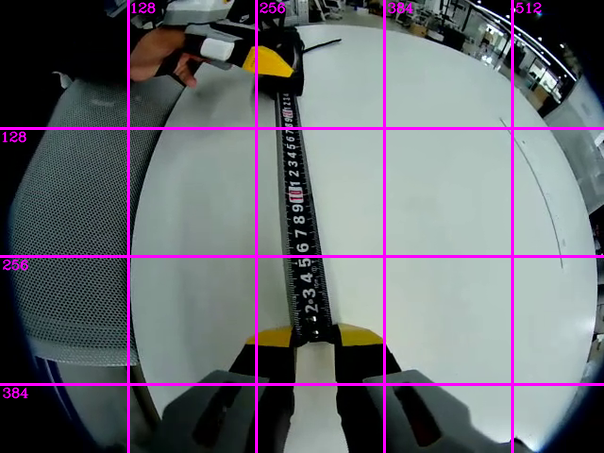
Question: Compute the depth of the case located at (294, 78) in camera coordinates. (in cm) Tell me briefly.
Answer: Its depth is about 17 centimeters.

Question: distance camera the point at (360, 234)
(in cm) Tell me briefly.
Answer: 15 centimeters or so.

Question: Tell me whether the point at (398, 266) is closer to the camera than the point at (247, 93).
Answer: yep

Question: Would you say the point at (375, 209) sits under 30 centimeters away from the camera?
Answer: yep

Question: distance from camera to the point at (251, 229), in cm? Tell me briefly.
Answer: I'd say 15 centimeters.

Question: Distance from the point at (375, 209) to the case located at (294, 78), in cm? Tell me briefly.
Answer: They're about 17 centimeters apart.

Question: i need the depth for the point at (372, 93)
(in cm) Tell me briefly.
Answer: Roughly 20 centimeters.

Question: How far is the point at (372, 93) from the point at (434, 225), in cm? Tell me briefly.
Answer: approx 18 centimeters

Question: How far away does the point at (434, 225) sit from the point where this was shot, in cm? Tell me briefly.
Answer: Its depth is about 15 centimeters.

